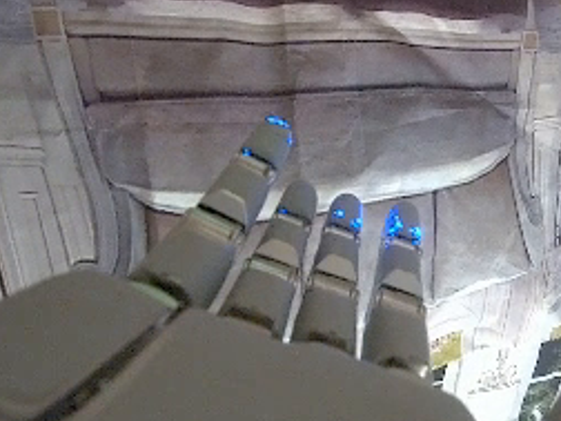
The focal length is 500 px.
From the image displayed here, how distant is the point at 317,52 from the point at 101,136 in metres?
0.226

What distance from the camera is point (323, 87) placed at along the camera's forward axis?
543 millimetres

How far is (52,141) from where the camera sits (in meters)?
0.523

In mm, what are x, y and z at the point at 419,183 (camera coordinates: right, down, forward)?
(173, -30, 589)

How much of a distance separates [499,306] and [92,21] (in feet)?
1.977

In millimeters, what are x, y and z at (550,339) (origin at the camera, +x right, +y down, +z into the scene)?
(461, 203, 772)

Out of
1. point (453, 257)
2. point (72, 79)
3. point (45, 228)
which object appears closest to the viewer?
point (72, 79)

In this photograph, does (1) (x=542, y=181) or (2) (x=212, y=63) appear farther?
(1) (x=542, y=181)

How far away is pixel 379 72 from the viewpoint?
0.564 metres

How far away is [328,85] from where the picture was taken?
0.544m

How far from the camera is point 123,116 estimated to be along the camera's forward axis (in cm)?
49.1

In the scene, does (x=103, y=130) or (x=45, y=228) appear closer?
(x=103, y=130)

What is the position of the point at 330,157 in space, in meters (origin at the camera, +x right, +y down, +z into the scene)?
(0.059, -0.054, 0.547)

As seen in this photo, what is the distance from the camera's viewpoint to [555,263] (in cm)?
73.1

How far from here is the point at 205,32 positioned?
50.1 cm

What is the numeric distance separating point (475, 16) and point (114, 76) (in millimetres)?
434

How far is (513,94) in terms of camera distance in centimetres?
66.6

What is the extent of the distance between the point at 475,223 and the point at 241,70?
0.354 m

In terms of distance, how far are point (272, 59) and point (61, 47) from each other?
0.187 m

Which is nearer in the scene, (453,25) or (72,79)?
(72,79)

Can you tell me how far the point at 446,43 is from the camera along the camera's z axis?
1.982 ft

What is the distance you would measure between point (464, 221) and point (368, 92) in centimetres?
20.8

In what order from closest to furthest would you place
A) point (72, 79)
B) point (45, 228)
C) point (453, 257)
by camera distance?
1. point (72, 79)
2. point (45, 228)
3. point (453, 257)
